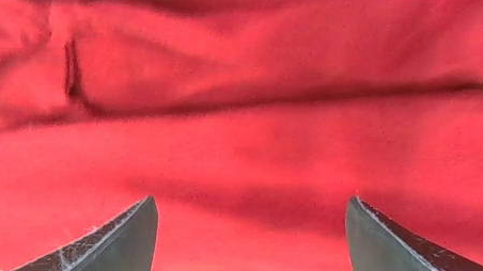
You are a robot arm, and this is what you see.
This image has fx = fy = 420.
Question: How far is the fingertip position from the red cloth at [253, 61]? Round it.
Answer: 7 cm

